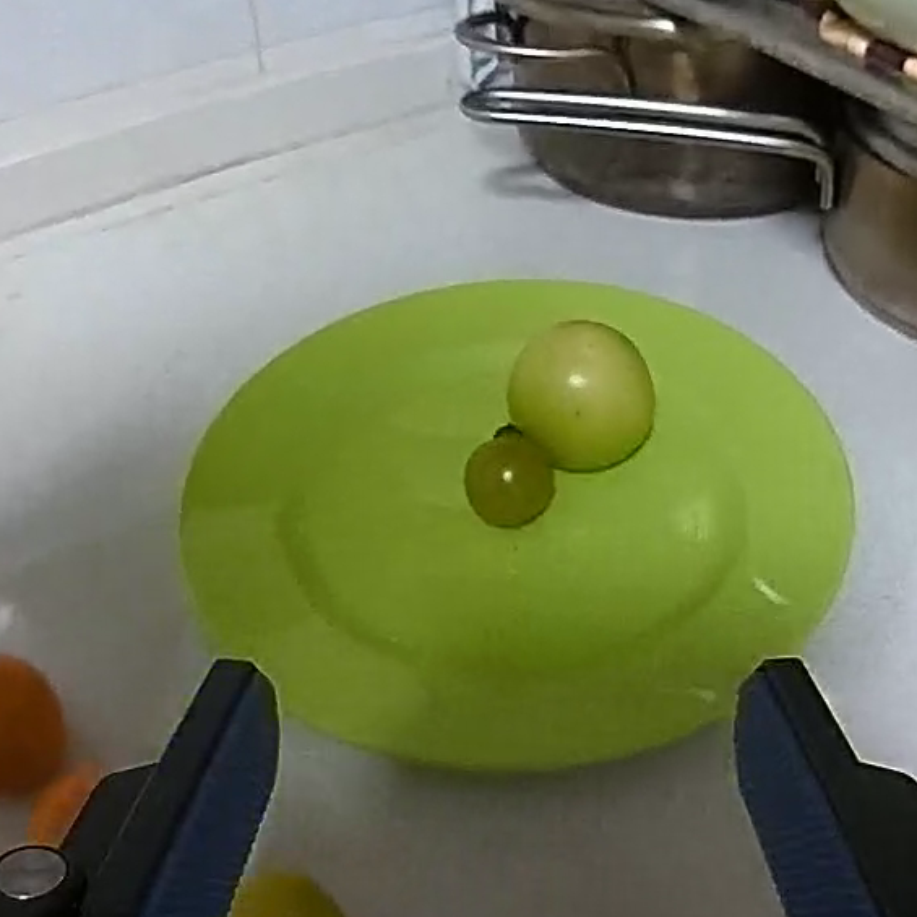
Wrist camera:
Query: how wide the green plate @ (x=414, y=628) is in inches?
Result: 8.5 inches
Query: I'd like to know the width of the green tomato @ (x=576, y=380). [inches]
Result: 2.0 inches
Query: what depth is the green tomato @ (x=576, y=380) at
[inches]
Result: 12.9 inches
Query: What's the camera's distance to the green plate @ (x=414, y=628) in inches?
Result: 11.7 inches
